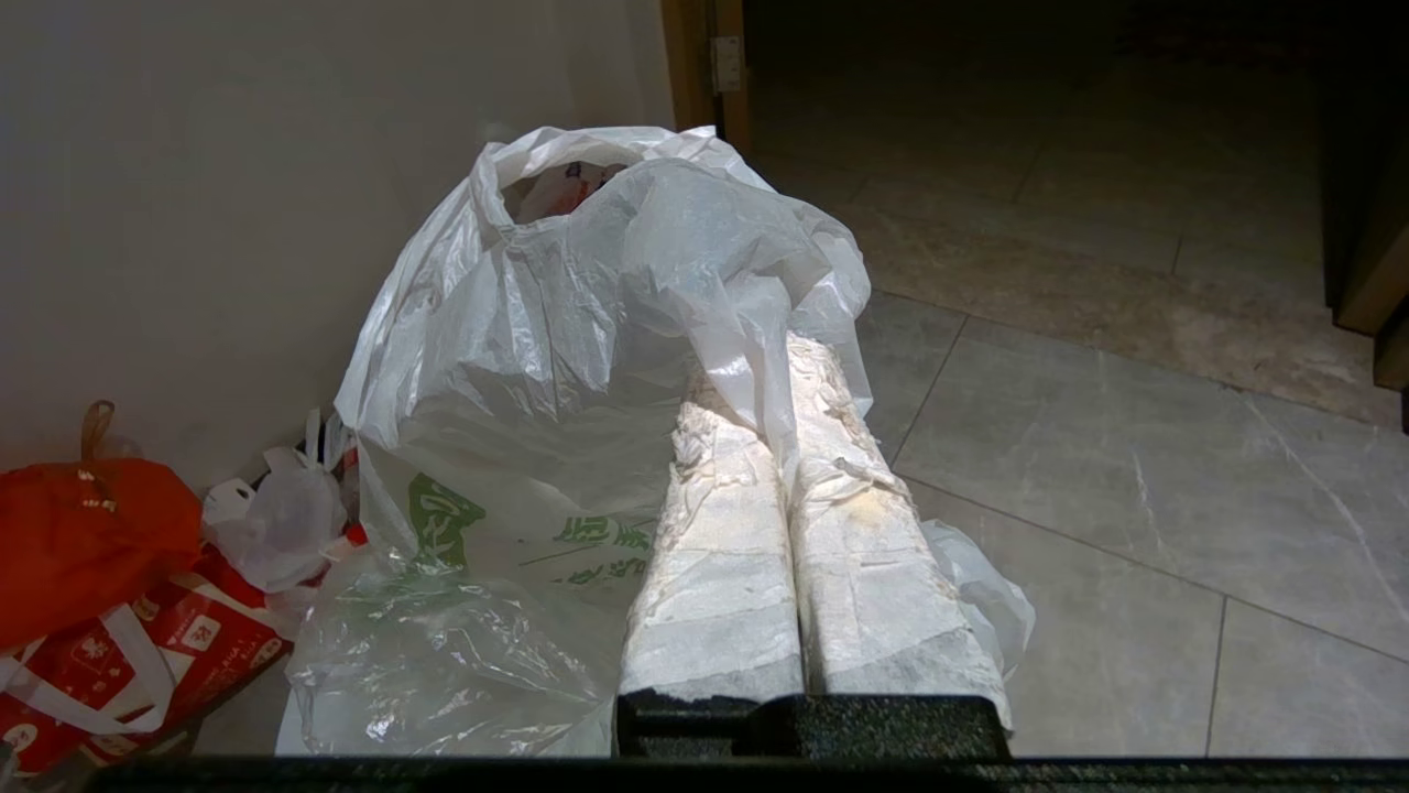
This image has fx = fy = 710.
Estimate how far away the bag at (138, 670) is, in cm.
74.9
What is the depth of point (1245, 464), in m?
0.942
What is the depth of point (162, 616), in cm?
75.6
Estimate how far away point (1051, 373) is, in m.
1.089
